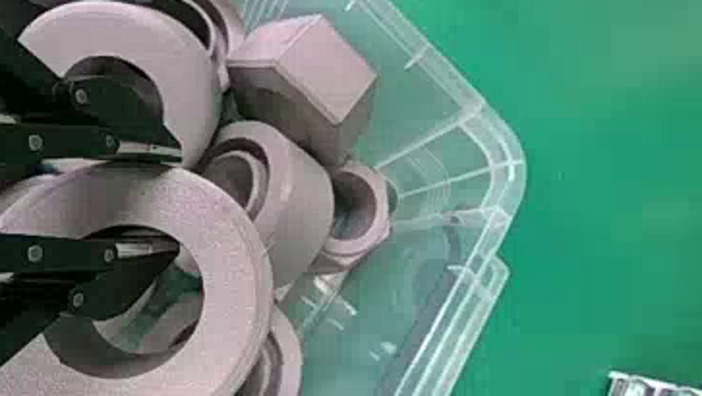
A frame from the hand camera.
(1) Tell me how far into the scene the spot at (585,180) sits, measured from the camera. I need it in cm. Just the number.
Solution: 48.9
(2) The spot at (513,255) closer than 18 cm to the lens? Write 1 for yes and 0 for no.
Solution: 0
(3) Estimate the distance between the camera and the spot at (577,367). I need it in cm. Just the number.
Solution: 43.2
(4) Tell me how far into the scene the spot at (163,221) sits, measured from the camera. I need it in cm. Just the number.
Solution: 14.7
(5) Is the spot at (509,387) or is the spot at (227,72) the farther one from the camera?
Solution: spot at (509,387)
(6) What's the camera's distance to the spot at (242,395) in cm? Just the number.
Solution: 25.8
